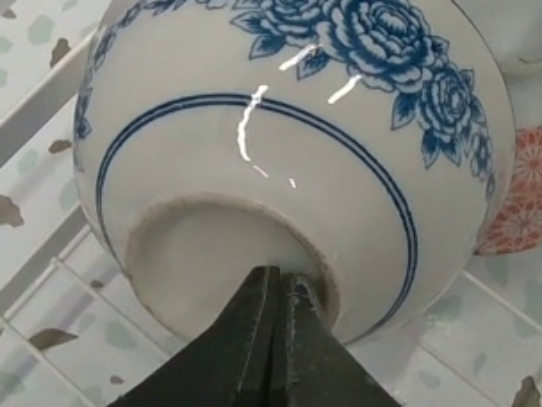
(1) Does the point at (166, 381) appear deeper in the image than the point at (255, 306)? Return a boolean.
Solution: False
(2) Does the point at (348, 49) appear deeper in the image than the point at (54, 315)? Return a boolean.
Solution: False
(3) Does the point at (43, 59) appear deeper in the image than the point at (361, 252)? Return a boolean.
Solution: True
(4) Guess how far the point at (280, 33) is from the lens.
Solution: Around 13.4 cm.
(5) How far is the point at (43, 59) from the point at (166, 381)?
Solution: Around 26.0 cm.
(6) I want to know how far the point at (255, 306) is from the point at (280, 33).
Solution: Around 5.3 cm.
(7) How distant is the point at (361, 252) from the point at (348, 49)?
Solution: Around 4.0 cm.
